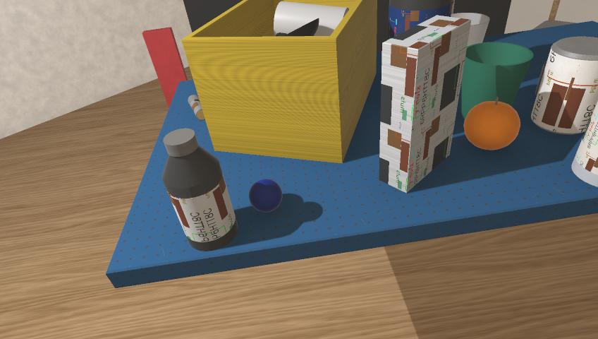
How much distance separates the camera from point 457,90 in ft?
1.426

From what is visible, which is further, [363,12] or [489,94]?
[363,12]

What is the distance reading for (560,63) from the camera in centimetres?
46.4

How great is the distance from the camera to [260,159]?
53.9 centimetres

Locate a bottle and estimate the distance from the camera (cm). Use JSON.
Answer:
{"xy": [198, 192], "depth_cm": 36.1}

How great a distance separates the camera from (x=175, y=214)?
46.4 cm

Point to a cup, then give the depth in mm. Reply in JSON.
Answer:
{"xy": [491, 76], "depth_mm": 489}

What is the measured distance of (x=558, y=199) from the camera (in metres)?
0.412

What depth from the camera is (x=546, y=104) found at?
500mm

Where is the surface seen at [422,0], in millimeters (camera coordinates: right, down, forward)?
(166, -226, 498)

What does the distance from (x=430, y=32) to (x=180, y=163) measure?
278 mm

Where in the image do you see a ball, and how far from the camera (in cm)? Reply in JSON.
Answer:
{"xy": [265, 195], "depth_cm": 42.3}

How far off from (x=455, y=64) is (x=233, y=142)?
1.025 ft

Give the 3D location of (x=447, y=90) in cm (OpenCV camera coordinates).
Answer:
(16.7, -8.8, 41.7)

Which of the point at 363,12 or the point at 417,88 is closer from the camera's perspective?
the point at 417,88

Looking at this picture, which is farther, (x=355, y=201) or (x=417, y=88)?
(x=355, y=201)

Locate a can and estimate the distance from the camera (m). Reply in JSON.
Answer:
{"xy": [568, 87], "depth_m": 0.468}

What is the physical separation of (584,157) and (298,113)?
1.101 ft

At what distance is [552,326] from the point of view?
3.727 feet

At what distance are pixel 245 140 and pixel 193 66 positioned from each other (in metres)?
0.123

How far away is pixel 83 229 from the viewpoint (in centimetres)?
172.6
